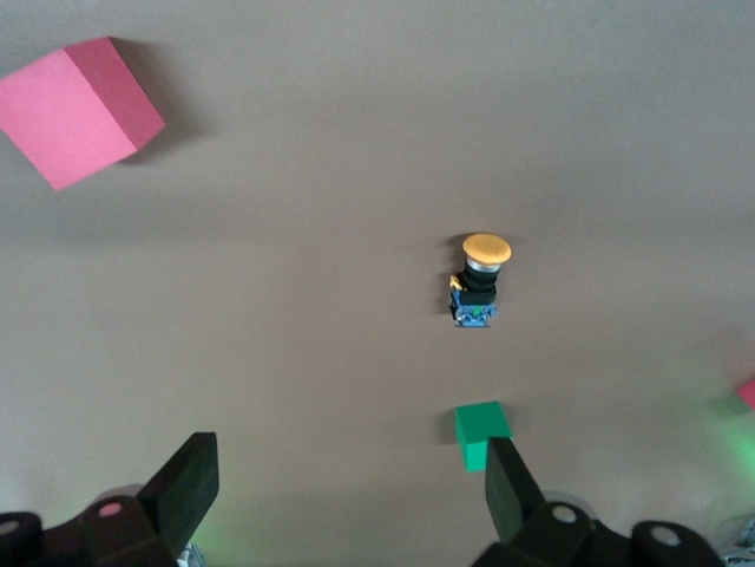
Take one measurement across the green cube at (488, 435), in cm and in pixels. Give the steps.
True size ≈ 5.4 cm
Endpoints: (458, 440), (510, 432)
Size in pixels = √((510 - 458)² + (440 - 432)²) = 53 px
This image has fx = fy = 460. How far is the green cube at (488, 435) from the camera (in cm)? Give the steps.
Depth = focal length · true size / size in pixels = 460 · 5.4 / 53 = 46.9 cm
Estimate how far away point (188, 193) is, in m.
0.341
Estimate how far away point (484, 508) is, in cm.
63.1
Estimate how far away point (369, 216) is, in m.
0.366
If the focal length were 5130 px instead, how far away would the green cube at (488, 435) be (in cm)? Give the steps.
Depth = focal length · true size / size in pixels = 5130 · 5.4 / 53 = 522.7 cm
